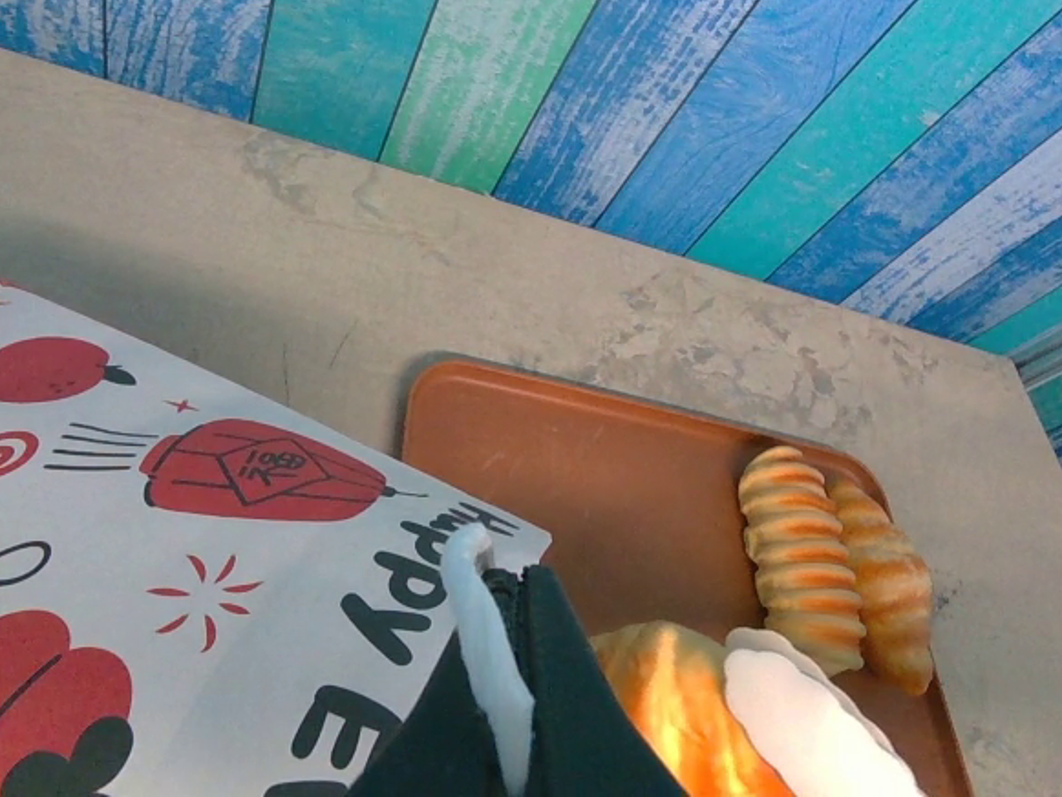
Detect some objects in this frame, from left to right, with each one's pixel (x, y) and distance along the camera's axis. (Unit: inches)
- brown plastic tray: [637, 499], 18.0 in
- bread roll: [668, 679], 10.7 in
- white oval object: [790, 717], 9.8 in
- bread roll: [805, 580], 17.1 in
- bread roll: [892, 582], 18.0 in

